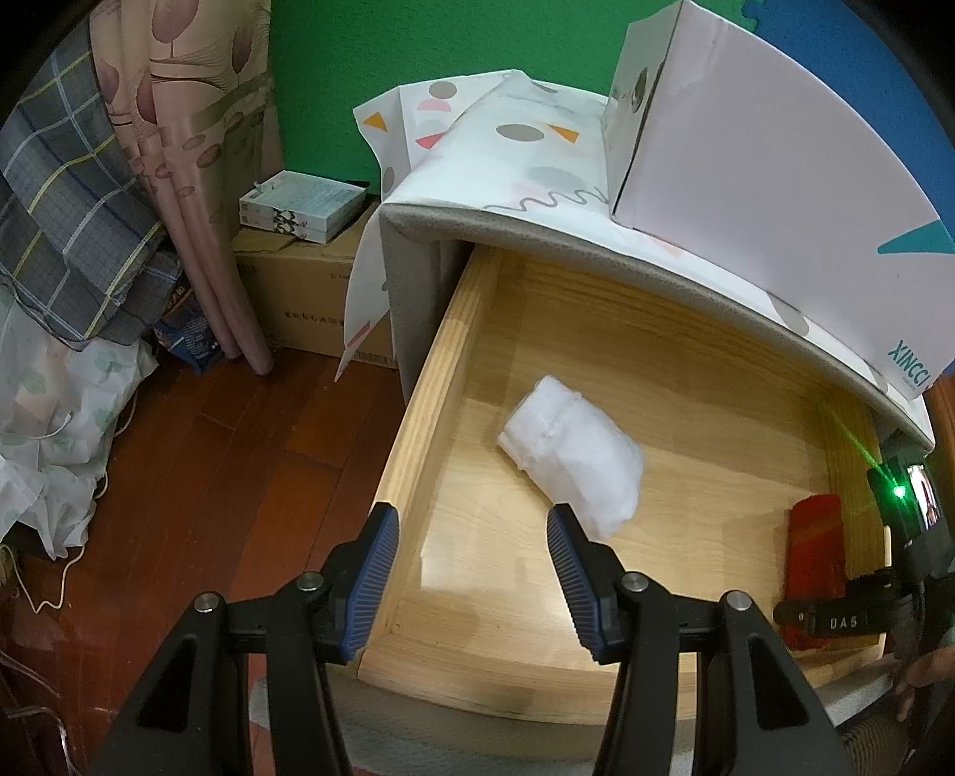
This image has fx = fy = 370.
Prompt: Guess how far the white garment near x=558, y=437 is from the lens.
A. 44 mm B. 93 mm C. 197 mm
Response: C

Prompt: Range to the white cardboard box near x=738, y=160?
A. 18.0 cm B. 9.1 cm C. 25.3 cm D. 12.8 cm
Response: B

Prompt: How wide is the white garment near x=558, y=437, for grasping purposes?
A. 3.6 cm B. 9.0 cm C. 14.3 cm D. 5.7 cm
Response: D

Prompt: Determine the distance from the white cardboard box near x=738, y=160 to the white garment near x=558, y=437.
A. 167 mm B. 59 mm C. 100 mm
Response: A

